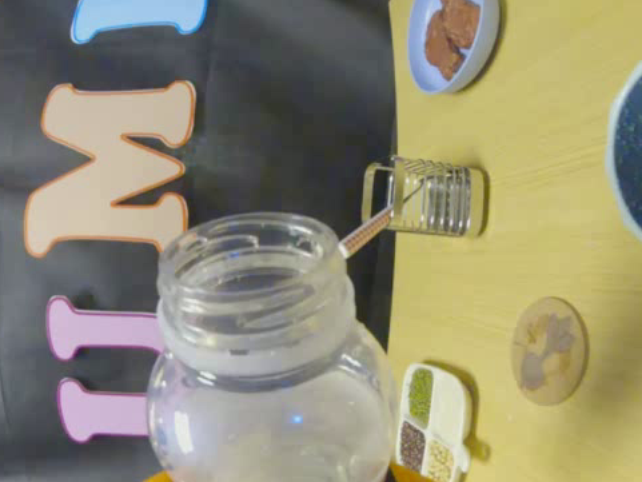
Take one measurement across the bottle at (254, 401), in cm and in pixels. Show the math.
Actual size ≈ 5.9 cm
Edge pixels: (149, 392), (395, 415)
Size in the image = sqrt((395 - 149)^2 + (415 - 392)^2) = 247 px
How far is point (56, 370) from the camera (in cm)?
70.4
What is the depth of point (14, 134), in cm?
66.7
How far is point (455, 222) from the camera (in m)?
0.38
